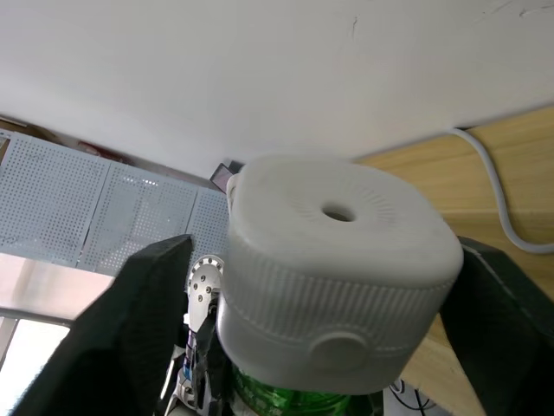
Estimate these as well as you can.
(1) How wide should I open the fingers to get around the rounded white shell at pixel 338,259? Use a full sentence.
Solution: From the image, the width of the rounded white shell at pixel 338,259 is estimated at 0.050 metres.
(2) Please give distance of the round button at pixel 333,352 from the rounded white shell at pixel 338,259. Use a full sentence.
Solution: The segment joining the round button at pixel 333,352 and the rounded white shell at pixel 338,259 has a length of 0.022 metres.
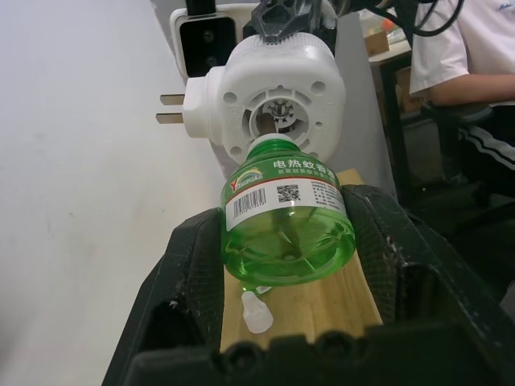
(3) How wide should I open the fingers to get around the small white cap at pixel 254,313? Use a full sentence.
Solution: From the image, the width of the small white cap at pixel 254,313 is estimated at 0.027 metres.
